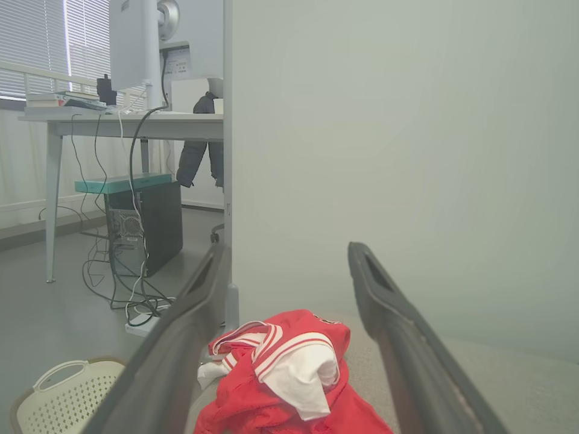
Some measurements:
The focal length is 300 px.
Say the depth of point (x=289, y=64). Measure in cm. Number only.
76.3

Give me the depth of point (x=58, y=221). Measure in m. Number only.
2.258

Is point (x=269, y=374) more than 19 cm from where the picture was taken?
yes

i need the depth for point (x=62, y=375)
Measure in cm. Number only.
69.5

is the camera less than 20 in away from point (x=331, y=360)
yes

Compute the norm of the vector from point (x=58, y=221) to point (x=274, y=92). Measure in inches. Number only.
90.6

